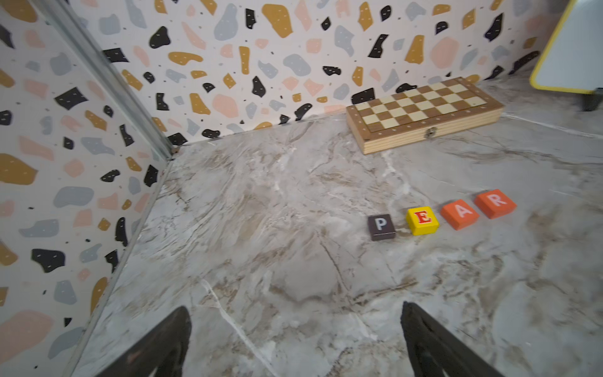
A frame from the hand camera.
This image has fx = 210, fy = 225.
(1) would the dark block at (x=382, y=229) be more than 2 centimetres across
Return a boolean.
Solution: true
